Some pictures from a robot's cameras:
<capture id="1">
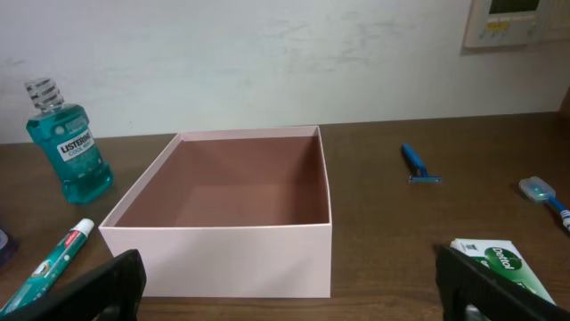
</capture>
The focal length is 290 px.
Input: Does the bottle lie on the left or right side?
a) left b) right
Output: a) left
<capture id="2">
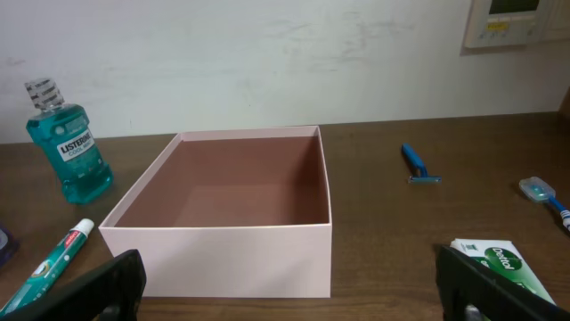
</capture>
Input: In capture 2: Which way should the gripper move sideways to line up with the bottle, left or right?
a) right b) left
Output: b) left
